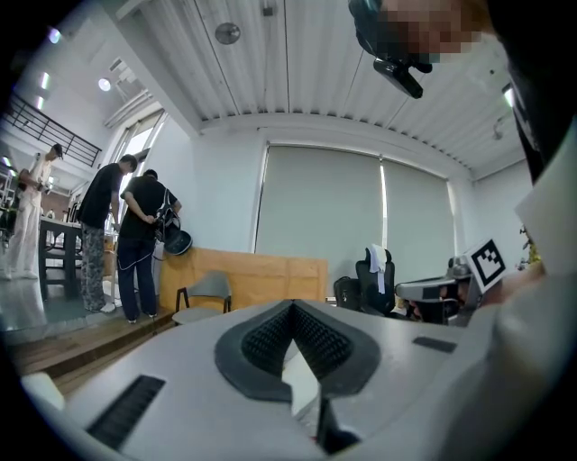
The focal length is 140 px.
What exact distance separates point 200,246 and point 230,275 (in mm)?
531

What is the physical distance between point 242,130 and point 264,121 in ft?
1.241

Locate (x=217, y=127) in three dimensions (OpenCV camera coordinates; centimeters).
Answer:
(-109.1, -155.1, 161.0)

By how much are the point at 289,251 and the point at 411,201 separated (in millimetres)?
2053

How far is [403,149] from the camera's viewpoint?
5.171 ft

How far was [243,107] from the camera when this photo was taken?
1.485 metres

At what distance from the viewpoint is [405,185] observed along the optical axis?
1.741 meters

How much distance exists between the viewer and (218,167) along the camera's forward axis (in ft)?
5.262

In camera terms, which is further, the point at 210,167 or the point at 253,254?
the point at 210,167

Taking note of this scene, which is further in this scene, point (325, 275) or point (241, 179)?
point (241, 179)

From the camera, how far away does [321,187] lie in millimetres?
1740

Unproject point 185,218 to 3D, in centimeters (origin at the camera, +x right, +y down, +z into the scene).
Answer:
(-136.3, -15.4, 150.4)

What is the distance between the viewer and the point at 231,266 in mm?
1358

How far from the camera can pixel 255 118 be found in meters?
1.596

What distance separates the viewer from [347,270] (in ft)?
5.252

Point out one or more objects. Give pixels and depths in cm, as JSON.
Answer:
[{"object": "grey chair", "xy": [206, 293], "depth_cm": 118.2}]

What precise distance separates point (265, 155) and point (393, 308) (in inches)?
99.72
